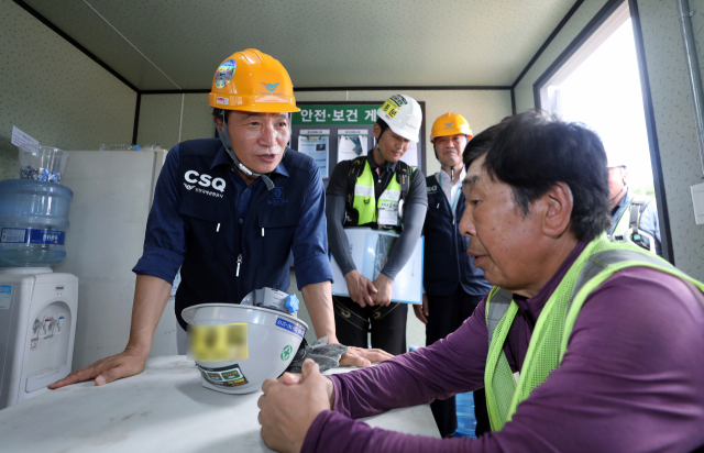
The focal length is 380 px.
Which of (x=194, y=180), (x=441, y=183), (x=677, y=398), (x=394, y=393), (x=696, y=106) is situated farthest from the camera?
(x=441, y=183)

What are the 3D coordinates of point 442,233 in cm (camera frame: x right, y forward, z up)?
(50, 207, -4)

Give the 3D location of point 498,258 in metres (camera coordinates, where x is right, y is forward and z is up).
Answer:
(0.25, 0.63, -0.05)

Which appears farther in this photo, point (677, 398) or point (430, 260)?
point (430, 260)

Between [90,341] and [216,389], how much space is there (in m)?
2.24

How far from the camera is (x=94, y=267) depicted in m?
2.46

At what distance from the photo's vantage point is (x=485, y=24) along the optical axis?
2.57 m

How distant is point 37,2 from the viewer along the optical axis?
2438mm

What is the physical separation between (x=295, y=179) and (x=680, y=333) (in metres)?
1.03

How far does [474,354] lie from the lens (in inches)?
30.2

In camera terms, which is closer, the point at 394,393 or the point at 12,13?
the point at 394,393

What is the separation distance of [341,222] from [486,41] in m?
1.89

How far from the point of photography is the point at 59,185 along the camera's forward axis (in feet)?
7.89

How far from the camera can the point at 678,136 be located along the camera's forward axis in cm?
169

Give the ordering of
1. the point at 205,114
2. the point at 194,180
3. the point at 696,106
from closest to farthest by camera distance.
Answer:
the point at 194,180
the point at 696,106
the point at 205,114

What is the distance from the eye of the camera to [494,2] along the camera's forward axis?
236 cm

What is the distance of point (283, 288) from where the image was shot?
1261 mm

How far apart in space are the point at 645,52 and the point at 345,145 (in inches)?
82.4

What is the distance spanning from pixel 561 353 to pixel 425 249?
1630 mm

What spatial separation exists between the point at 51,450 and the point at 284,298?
16.4 inches

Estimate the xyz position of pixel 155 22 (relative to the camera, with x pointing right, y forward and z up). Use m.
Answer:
(-1.37, 2.61, 1.42)

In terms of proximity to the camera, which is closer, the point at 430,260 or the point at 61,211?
the point at 430,260

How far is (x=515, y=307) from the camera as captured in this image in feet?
2.26
